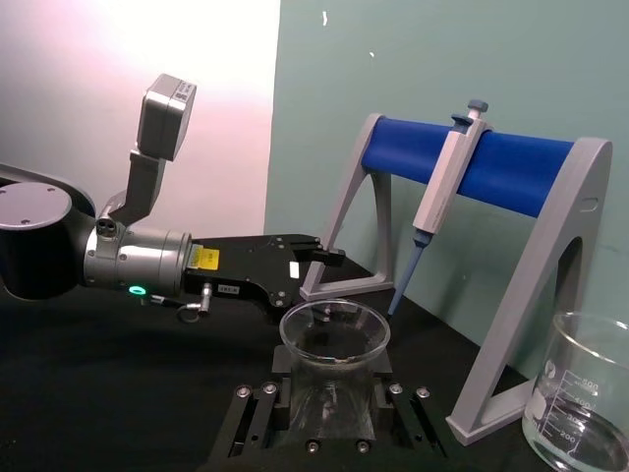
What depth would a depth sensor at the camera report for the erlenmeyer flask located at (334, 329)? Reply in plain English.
The depth is 17.4 centimeters.
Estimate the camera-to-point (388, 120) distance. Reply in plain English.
About 50.4 centimeters.
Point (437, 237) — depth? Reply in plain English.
Somewhere near 56.4 centimeters.
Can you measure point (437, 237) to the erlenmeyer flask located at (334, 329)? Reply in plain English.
Straight line: 42.9 centimeters.
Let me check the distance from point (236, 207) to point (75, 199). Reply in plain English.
Around 74.4 centimeters, point to point.
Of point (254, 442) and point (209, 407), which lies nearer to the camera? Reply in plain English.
Going with point (254, 442).
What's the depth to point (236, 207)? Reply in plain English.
I'd estimate 107.0 centimeters.
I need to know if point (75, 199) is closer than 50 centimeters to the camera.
yes
